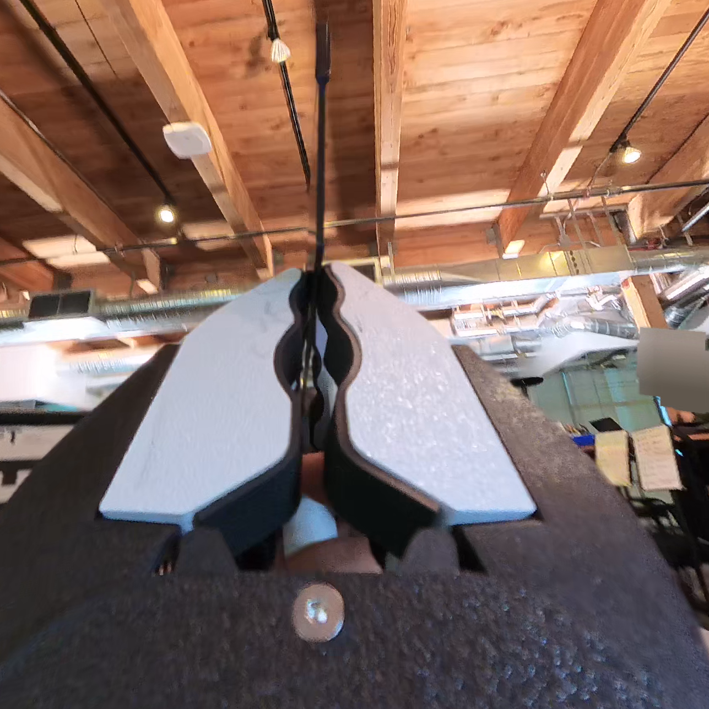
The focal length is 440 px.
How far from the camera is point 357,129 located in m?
3.112

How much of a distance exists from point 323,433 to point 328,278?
0.104 m

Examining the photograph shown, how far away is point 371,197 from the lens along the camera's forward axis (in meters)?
3.966

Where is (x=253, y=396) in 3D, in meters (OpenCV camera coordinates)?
(-0.019, 0.007, 0.082)

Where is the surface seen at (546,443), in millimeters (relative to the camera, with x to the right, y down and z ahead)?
(31, 14, 79)

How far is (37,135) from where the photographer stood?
2.778 metres

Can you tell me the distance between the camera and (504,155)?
3618mm

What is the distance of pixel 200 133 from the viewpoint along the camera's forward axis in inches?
96.26

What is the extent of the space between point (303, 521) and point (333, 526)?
0.015 metres

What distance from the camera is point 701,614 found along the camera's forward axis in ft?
11.075

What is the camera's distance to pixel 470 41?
2.544 metres

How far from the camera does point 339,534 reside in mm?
208

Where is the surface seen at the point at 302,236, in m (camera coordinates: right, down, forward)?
(-0.570, -1.258, 4.463)

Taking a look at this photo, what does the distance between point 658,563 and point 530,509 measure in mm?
16

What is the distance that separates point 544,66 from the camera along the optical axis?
2.793 m

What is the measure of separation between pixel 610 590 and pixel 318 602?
0.036 meters

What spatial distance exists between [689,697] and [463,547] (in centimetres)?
2.5
